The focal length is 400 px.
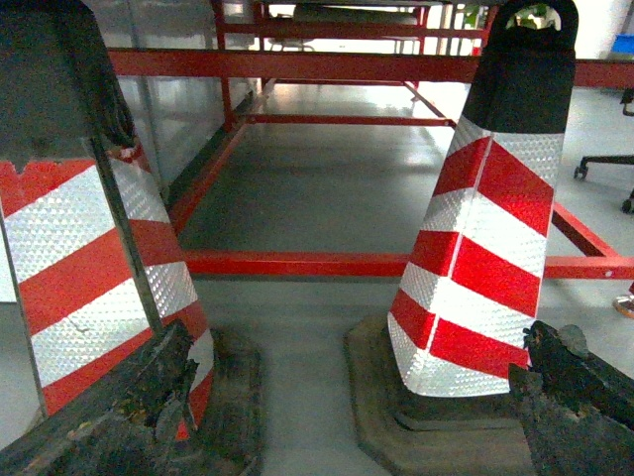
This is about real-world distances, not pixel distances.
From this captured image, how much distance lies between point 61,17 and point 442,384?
641 mm

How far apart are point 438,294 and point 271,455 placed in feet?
1.22

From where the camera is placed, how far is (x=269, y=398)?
732 mm

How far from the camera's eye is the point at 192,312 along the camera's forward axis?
0.60 metres

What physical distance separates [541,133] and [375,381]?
19.51 inches

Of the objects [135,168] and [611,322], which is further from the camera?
[611,322]

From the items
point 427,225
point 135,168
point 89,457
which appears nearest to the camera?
point 89,457

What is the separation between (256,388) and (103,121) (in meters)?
0.48

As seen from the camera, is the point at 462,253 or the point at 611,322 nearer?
the point at 462,253

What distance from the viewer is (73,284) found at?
0.43 m

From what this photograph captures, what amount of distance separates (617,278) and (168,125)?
132.9 cm

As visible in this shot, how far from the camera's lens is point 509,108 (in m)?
0.46

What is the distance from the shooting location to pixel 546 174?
49.4 cm

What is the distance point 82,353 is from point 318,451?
0.39 meters

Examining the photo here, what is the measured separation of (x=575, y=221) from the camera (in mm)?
1074

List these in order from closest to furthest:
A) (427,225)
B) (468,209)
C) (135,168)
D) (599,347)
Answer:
1. (135,168)
2. (468,209)
3. (427,225)
4. (599,347)

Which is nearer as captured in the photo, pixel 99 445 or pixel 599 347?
pixel 99 445

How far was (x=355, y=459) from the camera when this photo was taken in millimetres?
639

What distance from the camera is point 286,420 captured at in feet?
2.28

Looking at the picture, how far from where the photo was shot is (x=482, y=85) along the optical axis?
1.590 feet

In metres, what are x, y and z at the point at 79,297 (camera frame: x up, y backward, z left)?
(-0.055, -0.439, 0.271)

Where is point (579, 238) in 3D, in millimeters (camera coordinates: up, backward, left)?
(23, -1016, -647)

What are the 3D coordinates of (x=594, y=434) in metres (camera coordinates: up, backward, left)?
(-0.035, -0.074, -0.050)
